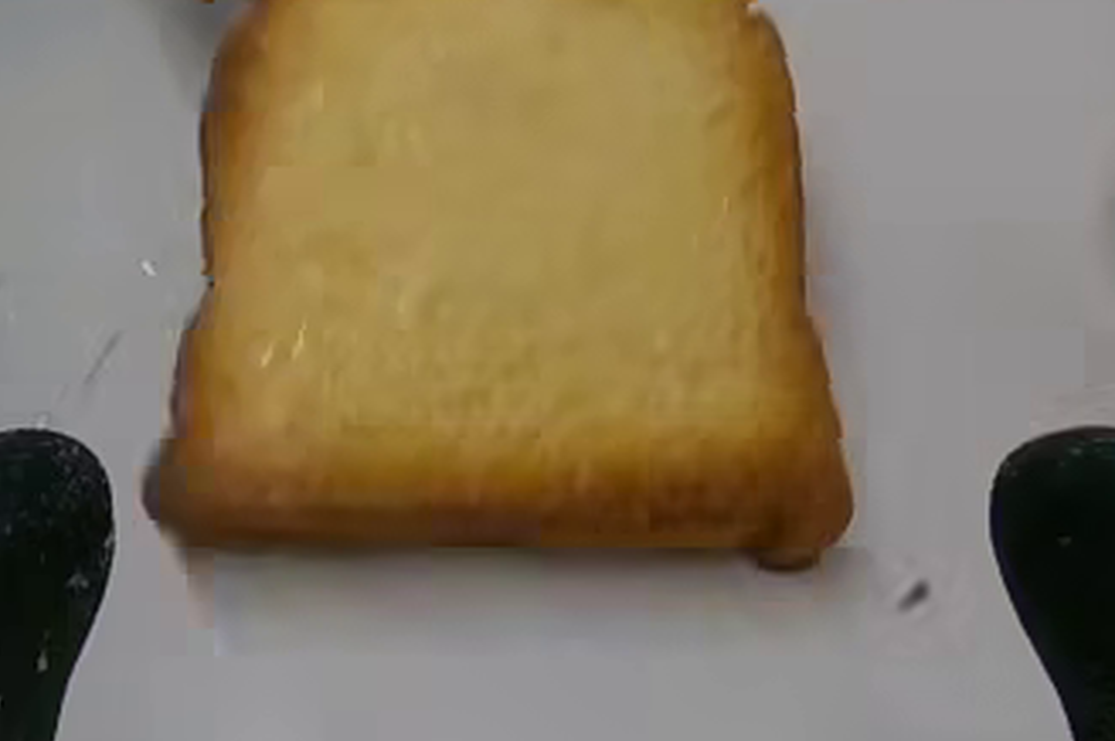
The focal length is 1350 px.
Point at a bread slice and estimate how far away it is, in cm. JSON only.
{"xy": [504, 314], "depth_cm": 23.2}
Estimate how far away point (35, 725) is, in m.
0.09
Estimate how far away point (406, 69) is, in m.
0.27
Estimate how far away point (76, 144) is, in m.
0.29
